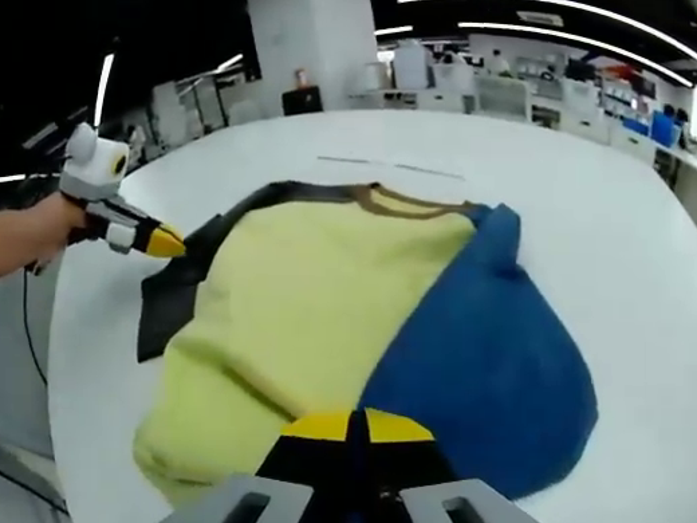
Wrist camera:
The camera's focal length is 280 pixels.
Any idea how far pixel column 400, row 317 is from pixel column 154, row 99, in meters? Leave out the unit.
6.318
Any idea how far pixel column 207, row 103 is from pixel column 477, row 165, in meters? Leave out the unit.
6.010
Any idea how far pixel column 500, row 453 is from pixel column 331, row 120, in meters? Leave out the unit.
0.981
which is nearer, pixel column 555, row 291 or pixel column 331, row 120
pixel column 555, row 291
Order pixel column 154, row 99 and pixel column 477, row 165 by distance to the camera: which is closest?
pixel column 477, row 165
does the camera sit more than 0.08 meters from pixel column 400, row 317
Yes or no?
Yes
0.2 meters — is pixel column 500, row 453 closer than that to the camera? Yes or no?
Yes
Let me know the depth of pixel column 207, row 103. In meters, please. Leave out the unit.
4.587
